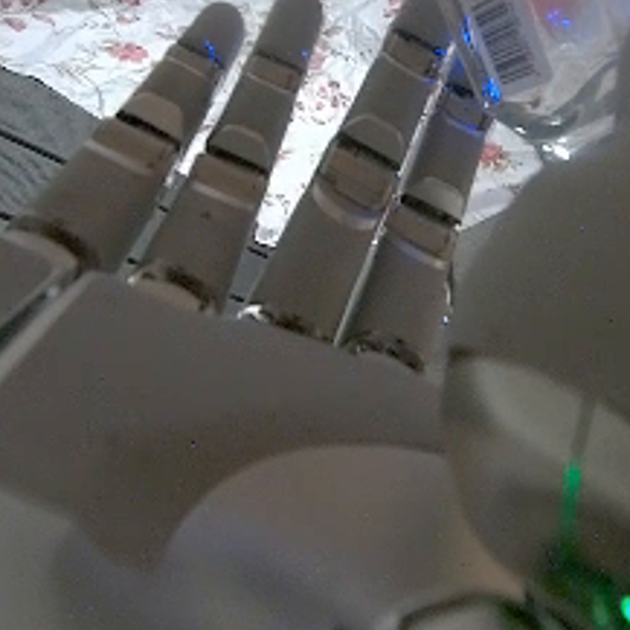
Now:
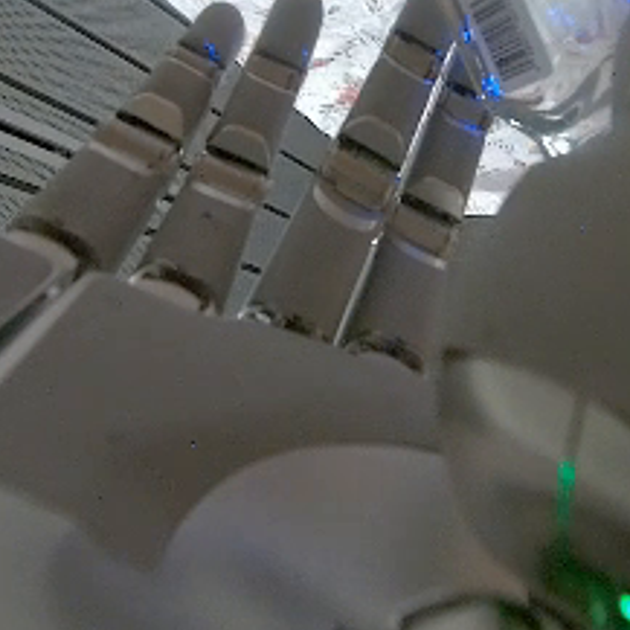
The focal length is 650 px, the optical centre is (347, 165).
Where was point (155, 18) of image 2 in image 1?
[36, 98]
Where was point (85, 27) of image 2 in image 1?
out of view
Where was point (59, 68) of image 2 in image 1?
out of view
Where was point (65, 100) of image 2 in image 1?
out of view
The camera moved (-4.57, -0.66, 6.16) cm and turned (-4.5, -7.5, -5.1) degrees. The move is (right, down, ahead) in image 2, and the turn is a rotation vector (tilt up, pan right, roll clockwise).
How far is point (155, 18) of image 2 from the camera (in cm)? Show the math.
Match in image 1: (36, 98)
Lens distortion: small, but non-square pixels can throw off triangulation
Depth ≈ 180.2 cm
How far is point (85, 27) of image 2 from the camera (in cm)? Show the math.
Match in image 1: out of view, so can't triangulate
Depth ≈ 162.9 cm
